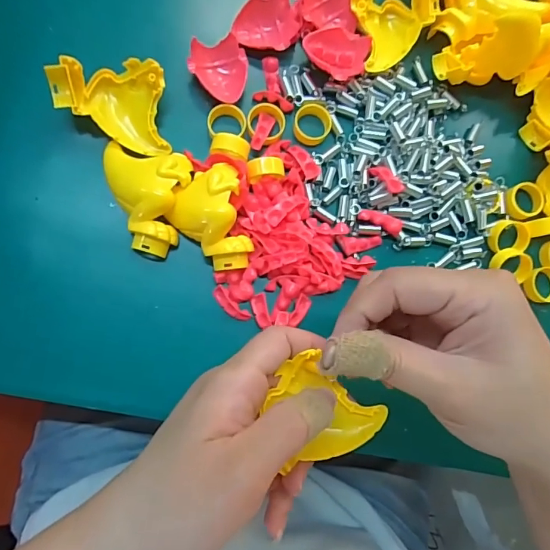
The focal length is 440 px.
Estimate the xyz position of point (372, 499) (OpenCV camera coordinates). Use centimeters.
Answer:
(9.5, 21.8, 43.1)

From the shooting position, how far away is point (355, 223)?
30.8 cm

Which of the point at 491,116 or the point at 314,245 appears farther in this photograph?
the point at 491,116

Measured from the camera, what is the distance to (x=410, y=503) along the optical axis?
0.457 metres

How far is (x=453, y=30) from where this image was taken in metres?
0.317

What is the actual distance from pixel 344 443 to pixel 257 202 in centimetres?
15.6

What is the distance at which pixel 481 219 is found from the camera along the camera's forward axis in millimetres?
313

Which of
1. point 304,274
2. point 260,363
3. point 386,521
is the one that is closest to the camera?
point 260,363

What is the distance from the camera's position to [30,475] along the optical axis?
43.0 centimetres

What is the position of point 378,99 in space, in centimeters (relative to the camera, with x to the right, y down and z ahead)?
(7.4, -12.5, 31.6)

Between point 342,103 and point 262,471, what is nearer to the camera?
point 262,471

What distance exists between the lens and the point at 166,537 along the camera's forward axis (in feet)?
0.559

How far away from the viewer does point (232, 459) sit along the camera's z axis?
0.556 feet

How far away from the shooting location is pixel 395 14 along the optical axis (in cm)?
32.7

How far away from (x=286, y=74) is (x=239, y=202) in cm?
10.6

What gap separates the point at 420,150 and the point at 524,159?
9.8 cm

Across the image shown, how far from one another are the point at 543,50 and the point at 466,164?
92 mm

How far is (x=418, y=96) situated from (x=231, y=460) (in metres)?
0.273

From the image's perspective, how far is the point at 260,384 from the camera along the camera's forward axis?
0.204 meters

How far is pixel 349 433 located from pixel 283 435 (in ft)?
0.197

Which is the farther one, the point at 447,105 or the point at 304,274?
the point at 447,105

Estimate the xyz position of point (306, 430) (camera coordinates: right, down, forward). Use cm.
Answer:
(1.3, 6.5, 18.5)

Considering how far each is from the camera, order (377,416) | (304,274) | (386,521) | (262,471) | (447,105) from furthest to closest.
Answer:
(386,521) > (447,105) > (304,274) > (377,416) > (262,471)
